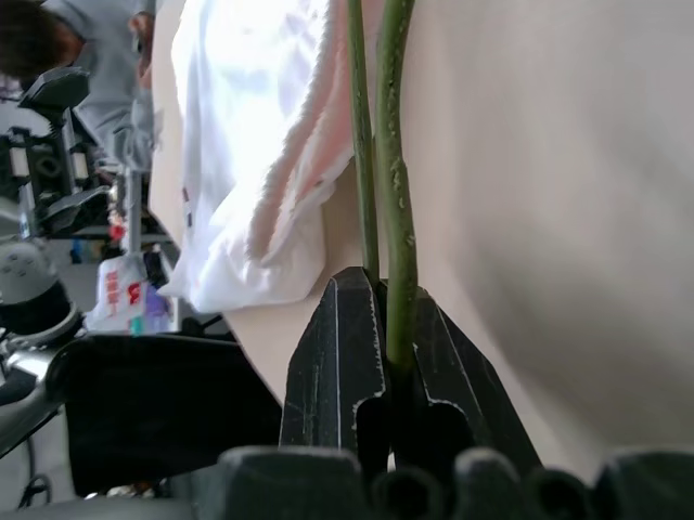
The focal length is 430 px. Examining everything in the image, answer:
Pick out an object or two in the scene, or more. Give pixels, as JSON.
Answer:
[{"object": "person", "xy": [66, 43]}, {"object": "thin olive-green wire hanger", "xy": [395, 174]}]

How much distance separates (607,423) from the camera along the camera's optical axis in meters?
0.09

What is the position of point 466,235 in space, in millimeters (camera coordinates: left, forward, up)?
(-35, 120, 6)

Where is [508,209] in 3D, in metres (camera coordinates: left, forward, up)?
(-0.043, 0.109, 0.012)

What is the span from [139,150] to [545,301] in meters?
1.35

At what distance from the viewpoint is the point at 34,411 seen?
37.5 cm

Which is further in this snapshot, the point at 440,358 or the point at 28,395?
the point at 28,395

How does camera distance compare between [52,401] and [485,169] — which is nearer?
[485,169]

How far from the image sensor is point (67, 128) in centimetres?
29.5

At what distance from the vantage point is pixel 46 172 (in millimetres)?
281

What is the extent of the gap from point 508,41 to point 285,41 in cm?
12.4

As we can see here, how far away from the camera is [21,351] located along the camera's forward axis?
1.252 feet

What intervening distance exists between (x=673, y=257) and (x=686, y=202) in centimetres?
1.1

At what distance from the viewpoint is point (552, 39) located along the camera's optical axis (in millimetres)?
99

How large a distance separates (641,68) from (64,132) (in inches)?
13.00

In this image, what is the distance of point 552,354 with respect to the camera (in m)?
0.10

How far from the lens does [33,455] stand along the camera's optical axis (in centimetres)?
40.1

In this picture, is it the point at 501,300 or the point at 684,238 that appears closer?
the point at 684,238
